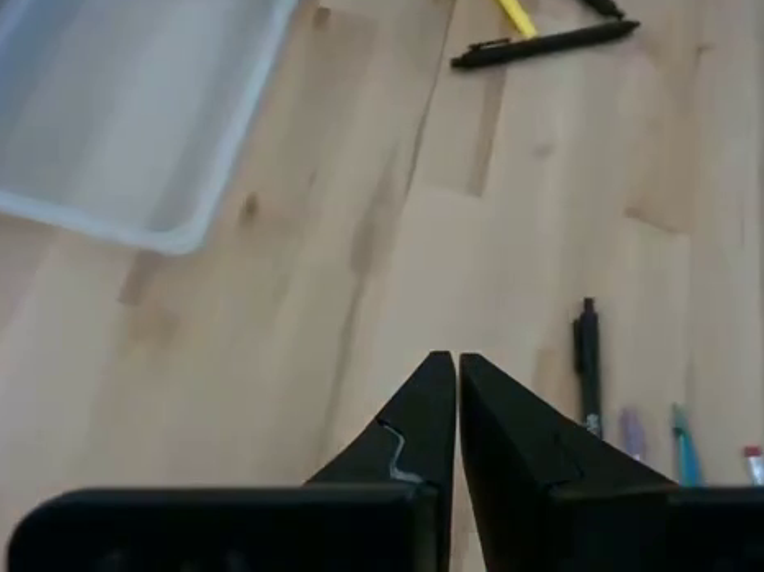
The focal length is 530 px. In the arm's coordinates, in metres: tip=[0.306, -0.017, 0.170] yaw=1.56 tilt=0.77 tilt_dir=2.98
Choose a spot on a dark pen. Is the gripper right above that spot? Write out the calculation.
Dark pen: at (587, 325)
Going straight down, the gripper lands at: (381, 454)
Error right in the picture: about 0.112 m
Error up in the picture: about 0.069 m
Picture right, in the arm's axes = (cos(yaw), sin(yaw)) = (cos(1.56), sin(1.56)) = (0.011, 1.000)
Picture up, in the arm's axes = (-sin(yaw), cos(yaw)) = (-1.000, 0.011)
Move = error right * picture right + error up * picture up = 0.112 * (0.011, 1.000) + 0.069 * (-1.000, 0.011) = (-0.068, 0.113) m
Target = tip + move = (0.306, -0.017) + (-0.068, 0.113) = (0.238, 0.096) m
Length of the move = sqrt((-0.068)^2 + 0.113^2) = 0.132 m
Lined up (within 0.02 m)? 0.132 >= 0.02, so no
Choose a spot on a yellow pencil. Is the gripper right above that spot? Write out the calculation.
Yellow pencil: at (518, 15)
Going straight down, the gripper lands at: (381, 454)
Error right in the picture: about 0.086 m
Error up in the picture: about 0.287 m
Picture right, in the arm's axes = (cos(yaw), sin(yaw)) = (cos(1.56), sin(1.56)) = (0.011, 1.000)
Picture up, in the arm's axes = (-sin(yaw), cos(yaw)) = (-1.000, 0.011)
Move = error right * picture right + error up * picture up = 0.086 * (0.011, 1.000) + 0.287 * (-1.000, 0.011) = (-0.286, 0.089) m
Target = tip + move = (0.306, -0.017) + (-0.286, 0.089) = (0.020, 0.072) m
Length of the move = sqrt((-0.286)^2 + 0.089^2) = 0.300 m
Lined up (within 0.02 m)? 0.300 >= 0.02, so no
